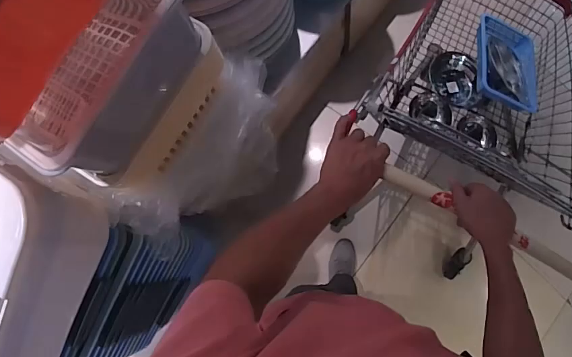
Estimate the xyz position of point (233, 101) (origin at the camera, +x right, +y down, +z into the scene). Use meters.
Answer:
(-0.099, -0.152, 0.797)

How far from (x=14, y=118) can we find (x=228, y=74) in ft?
1.550

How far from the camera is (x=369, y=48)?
1.655 meters

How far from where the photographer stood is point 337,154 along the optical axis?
0.585 meters

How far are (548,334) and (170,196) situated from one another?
1544 mm

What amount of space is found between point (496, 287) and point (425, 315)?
3.426 ft

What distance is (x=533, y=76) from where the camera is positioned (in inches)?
41.22

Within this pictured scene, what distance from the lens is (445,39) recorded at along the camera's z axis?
116.5 centimetres

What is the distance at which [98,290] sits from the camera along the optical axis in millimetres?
713

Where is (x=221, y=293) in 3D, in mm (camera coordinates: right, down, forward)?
(-60, 106, 369)

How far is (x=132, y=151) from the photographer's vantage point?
614mm

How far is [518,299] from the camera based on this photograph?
1.486ft

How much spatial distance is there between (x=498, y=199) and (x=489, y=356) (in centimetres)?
23.0

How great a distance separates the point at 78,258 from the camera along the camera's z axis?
0.623 meters

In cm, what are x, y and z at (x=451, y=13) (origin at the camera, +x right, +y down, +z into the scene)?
(52.0, -54.6, 116.5)

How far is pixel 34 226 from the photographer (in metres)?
0.456
